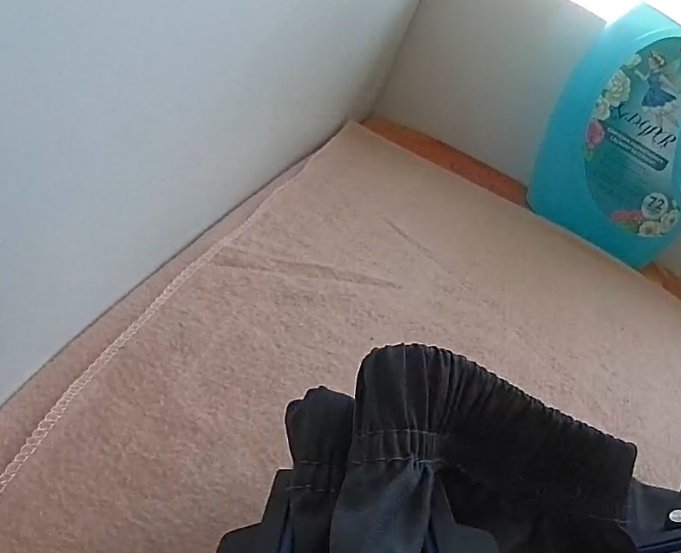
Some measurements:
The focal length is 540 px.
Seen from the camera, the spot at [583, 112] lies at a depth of 38.8 centimetres.
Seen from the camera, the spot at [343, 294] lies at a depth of 24.5 centimetres.
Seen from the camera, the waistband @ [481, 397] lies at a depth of 11.8 centimetres.
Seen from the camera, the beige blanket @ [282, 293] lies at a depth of 23.2 centimetres.
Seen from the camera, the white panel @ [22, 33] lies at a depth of 9.2 centimetres.
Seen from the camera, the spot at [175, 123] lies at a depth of 18.0 centimetres.
